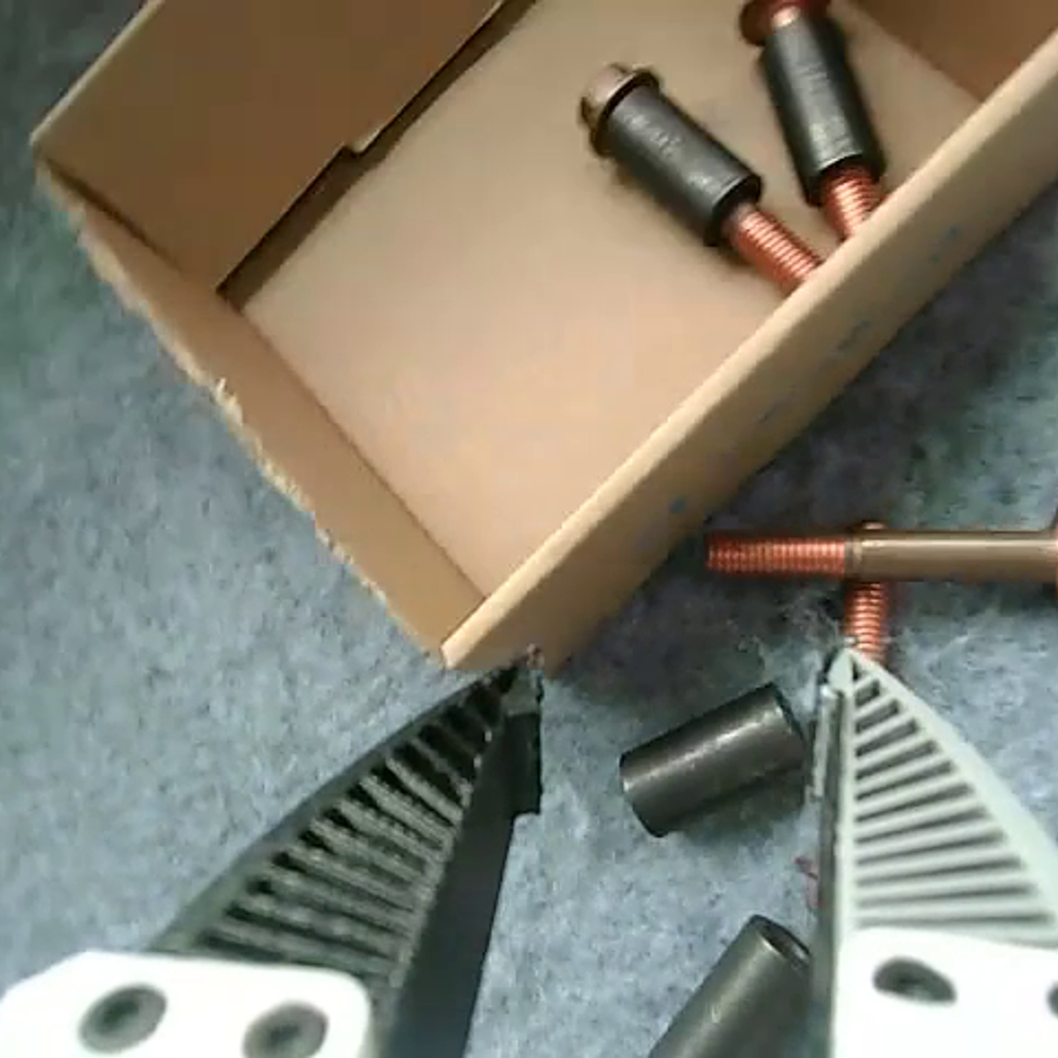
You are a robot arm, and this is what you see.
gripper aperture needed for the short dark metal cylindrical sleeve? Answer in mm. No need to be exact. 15 millimeters.
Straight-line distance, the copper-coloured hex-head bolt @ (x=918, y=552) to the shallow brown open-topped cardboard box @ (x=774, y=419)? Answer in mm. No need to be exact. 36 millimeters.
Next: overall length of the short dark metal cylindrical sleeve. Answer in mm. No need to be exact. 36 millimeters.
